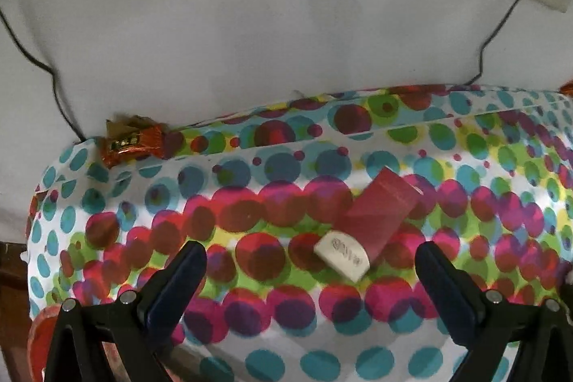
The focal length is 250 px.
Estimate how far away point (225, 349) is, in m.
0.123
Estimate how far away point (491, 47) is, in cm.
15.4
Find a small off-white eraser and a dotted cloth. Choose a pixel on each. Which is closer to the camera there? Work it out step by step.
Small off-white eraser: at (344, 256), depth ≈ 12.0 cm
Dotted cloth: at (271, 188), depth ≈ 16.7 cm
Comparison: 12.0 < 16.7
Closer: small off-white eraser
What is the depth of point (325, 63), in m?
0.167
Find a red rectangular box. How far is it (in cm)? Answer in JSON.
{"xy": [378, 211], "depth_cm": 12.8}
